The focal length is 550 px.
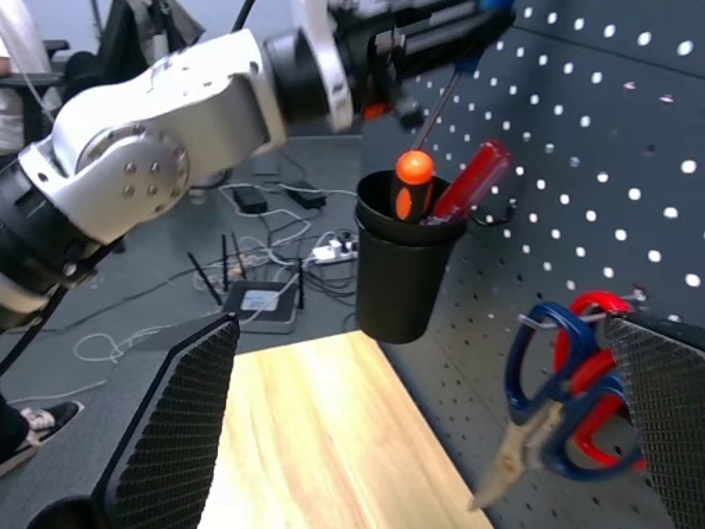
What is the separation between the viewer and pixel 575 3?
292 millimetres

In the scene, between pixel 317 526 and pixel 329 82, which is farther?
pixel 317 526

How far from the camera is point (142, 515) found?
6.4cm

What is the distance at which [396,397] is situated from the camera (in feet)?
1.987

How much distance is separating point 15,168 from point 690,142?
32.0 centimetres

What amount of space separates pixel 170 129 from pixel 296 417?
0.379 meters

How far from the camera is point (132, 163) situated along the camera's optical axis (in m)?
0.268

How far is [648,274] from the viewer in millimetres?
267

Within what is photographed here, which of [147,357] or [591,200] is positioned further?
[591,200]

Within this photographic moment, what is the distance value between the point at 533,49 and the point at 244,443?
16.88 inches

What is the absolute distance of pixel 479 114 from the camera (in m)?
0.394

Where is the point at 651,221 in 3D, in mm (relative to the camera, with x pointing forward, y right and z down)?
(262, 146, -21)

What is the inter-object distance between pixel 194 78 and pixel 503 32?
179mm

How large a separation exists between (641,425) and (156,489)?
0.079m

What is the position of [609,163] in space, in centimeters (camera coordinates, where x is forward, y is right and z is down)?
(28.4, 13.5, -5.3)

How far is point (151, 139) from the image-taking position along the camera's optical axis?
268mm

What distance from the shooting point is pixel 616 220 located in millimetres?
284

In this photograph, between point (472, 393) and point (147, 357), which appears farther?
point (472, 393)

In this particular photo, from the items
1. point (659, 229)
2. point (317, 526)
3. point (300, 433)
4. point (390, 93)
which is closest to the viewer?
point (659, 229)

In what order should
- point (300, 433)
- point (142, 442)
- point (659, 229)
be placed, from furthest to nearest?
point (300, 433) > point (659, 229) > point (142, 442)

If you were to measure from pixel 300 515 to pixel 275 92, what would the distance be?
356mm

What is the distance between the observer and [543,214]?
1.114ft

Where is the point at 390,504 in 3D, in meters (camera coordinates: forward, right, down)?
(0.483, 0.035, 0.214)
